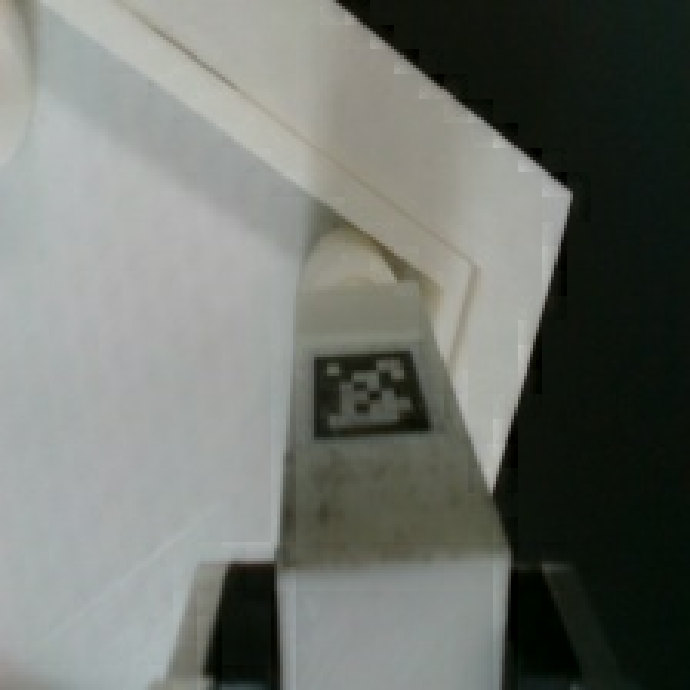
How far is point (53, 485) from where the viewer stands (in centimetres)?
15.5

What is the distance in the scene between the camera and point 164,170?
0.472 feet

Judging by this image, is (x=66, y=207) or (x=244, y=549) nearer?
(x=66, y=207)

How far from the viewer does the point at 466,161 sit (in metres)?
0.130

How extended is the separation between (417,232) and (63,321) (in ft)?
0.350

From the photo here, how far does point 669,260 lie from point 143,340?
0.176 m

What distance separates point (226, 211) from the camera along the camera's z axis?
5.82 inches

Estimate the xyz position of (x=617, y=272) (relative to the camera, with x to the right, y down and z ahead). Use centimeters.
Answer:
(9.1, -1.3, 16.7)

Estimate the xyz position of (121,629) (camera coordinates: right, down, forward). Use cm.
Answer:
(-7.7, 5.5, 16.5)

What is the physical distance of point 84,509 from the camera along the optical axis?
15.7 centimetres

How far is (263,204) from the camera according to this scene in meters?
0.149

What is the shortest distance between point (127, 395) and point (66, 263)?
2.8 centimetres

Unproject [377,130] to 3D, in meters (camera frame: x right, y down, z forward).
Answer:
(0.007, -0.030, 0.126)

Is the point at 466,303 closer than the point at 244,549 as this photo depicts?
Yes

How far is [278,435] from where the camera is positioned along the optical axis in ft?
0.528

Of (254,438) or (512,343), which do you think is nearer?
(512,343)

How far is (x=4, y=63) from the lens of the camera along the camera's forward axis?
121 millimetres

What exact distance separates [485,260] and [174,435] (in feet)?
0.332

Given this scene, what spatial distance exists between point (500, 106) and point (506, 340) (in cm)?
4.4

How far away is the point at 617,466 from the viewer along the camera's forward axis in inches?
7.02

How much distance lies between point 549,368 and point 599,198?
35 millimetres
